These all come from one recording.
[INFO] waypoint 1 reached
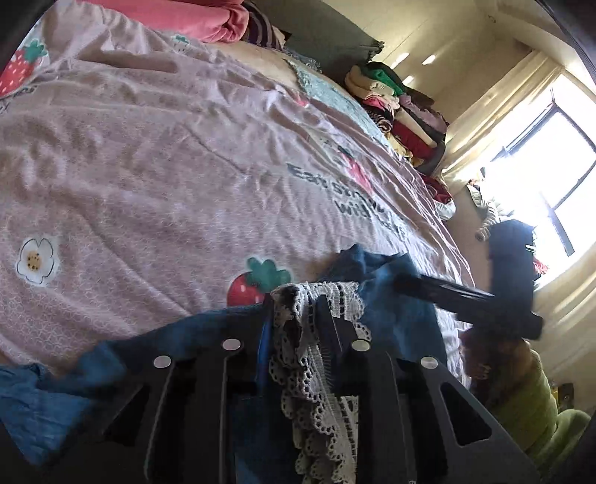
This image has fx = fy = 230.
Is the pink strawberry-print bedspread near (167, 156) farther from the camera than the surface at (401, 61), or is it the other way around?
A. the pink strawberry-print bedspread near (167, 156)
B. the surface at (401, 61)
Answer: B.
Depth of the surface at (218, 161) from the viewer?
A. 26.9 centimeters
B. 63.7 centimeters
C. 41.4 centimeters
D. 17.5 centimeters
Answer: D.
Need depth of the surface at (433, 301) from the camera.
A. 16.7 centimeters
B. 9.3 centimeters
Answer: A.
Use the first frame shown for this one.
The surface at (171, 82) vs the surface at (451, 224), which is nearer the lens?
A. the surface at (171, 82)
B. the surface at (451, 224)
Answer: A.
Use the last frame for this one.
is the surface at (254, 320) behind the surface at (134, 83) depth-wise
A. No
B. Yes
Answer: A.
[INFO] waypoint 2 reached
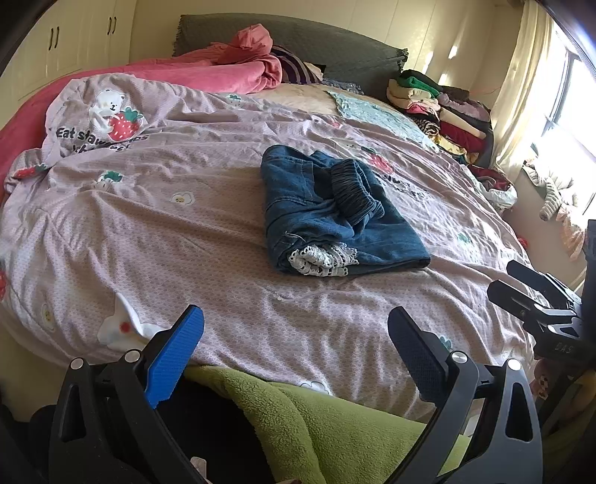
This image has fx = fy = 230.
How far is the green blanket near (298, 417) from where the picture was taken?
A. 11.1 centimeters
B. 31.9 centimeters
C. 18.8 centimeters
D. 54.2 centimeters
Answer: A.
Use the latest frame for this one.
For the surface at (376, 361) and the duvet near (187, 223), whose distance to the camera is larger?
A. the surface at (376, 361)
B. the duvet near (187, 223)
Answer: B.
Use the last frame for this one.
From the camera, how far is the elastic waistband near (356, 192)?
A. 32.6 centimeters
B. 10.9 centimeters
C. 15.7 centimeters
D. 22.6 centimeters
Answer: D.
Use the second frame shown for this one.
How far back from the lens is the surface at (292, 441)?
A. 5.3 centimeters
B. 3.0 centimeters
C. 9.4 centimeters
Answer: C.
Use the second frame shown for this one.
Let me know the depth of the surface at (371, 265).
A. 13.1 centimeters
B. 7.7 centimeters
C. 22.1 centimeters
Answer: C.
